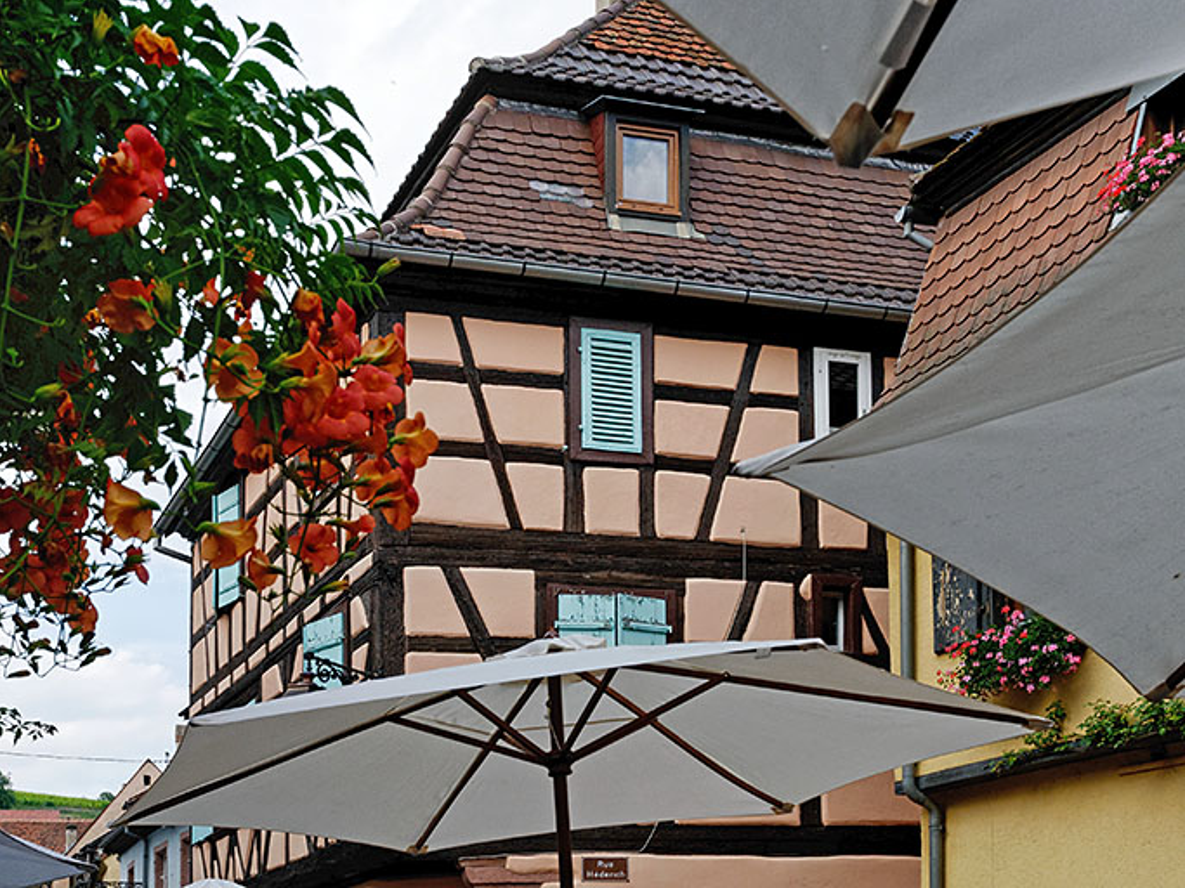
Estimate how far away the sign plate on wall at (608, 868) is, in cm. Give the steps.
Opposite edges: (581, 869), (629, 869)
True size ~ 32.3 cm
Size in pixels = 629 - 581 = 48 px
Focal length ~ 1820 px
Distance from the camera = focal length * true size / size in pixels = 1820 * 32.3 / 48 = 1224.7 cm
